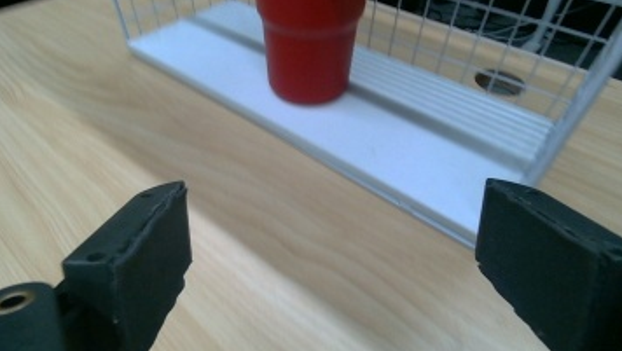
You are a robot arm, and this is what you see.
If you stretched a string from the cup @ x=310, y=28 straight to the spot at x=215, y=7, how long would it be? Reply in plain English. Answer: It's about 250 mm.
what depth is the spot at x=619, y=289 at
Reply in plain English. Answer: 64 mm, roughly.
